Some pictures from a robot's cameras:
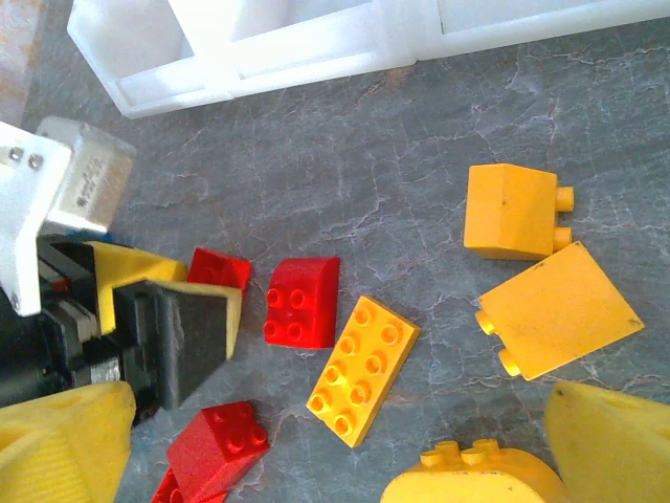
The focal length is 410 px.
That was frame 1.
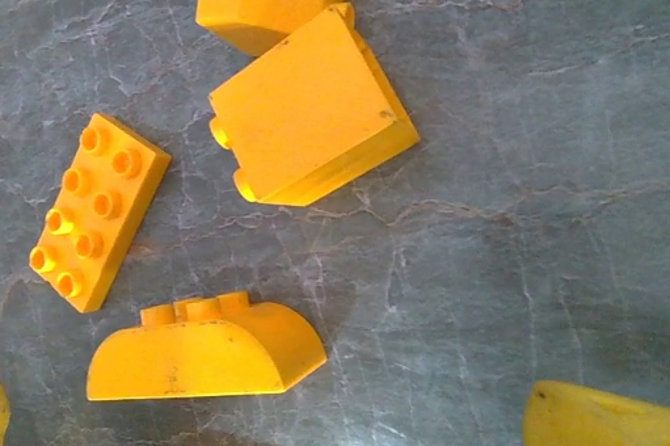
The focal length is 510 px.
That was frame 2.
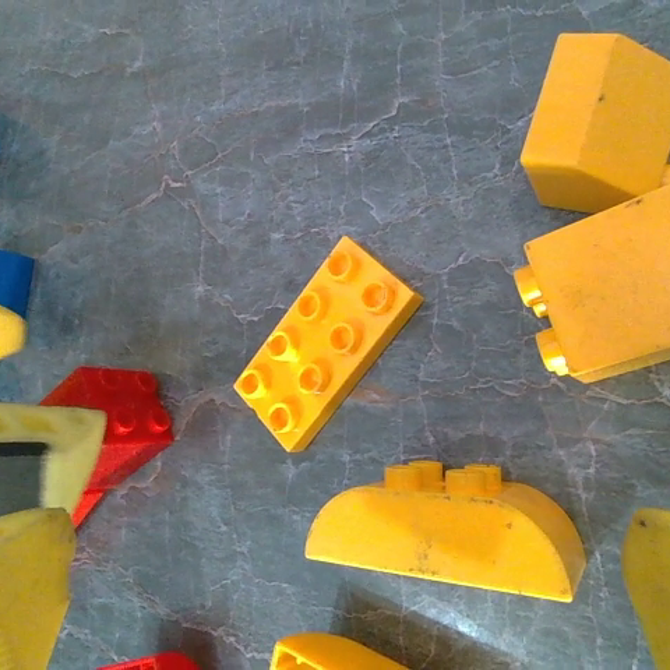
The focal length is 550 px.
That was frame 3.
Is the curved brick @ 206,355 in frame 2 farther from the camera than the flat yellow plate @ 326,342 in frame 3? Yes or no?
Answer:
No.
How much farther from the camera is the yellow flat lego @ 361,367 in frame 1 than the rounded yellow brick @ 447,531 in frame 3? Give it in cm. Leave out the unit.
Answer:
6.9
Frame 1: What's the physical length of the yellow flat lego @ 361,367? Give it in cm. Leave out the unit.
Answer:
6.2
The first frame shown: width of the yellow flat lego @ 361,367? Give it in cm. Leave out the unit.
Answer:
3.3
